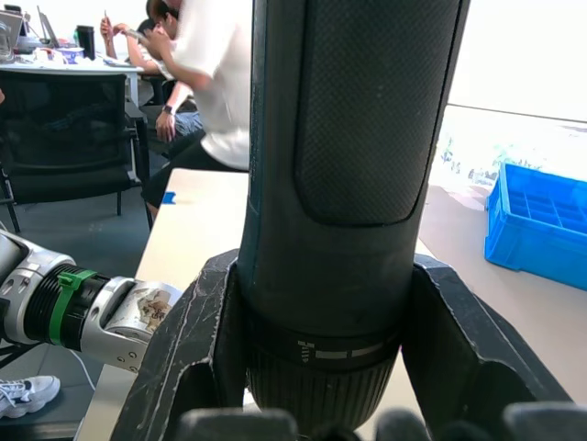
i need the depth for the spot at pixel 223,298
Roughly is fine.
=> 7 cm
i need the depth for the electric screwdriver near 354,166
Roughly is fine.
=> 6 cm
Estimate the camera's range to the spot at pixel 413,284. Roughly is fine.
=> 8 cm
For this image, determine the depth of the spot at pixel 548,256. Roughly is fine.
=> 47 cm
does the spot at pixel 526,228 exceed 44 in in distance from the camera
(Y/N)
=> N
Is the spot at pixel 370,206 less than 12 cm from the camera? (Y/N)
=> Y
